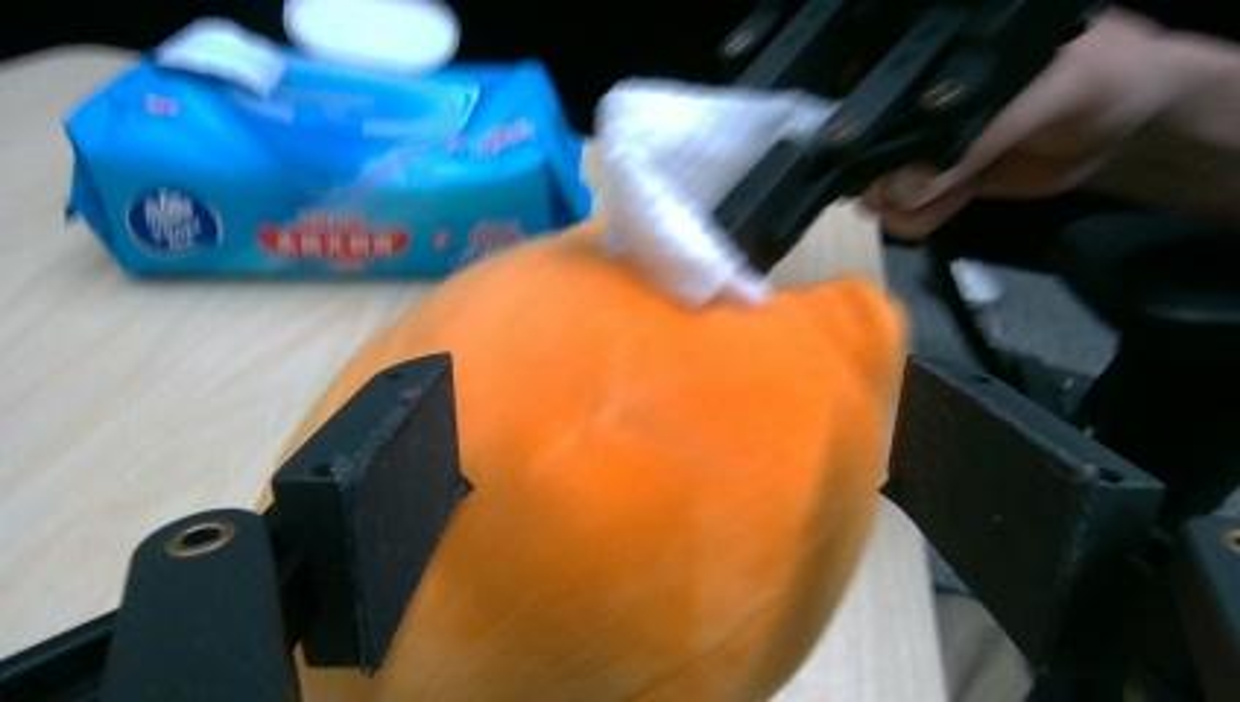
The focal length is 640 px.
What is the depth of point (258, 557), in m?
0.056
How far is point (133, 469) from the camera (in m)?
0.203
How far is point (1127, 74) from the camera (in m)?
0.180
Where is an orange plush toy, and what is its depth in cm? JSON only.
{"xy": [674, 428], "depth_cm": 11.3}
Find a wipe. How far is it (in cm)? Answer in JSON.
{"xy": [685, 136], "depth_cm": 13.1}
